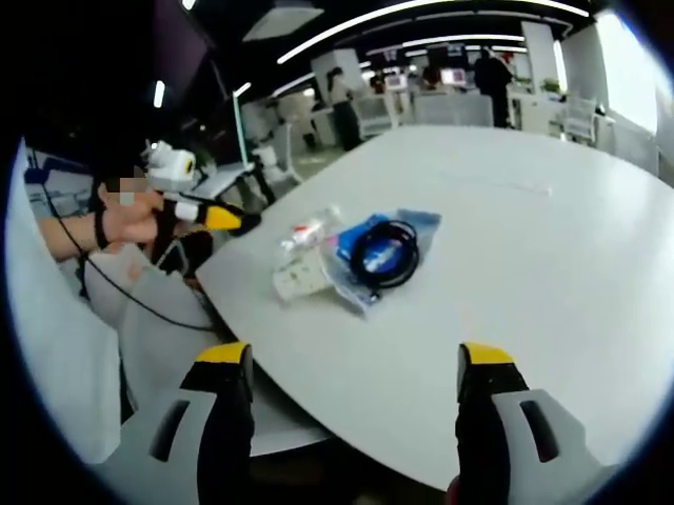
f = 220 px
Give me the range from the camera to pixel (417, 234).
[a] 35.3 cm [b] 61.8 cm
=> a
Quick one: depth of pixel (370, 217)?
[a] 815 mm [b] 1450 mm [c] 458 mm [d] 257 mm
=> c
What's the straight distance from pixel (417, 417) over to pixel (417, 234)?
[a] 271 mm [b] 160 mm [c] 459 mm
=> a
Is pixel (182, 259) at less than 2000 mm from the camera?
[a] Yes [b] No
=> a
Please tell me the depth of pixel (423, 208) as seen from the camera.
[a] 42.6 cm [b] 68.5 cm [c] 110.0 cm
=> a
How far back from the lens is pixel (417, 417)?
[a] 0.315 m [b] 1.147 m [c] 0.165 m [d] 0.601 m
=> c
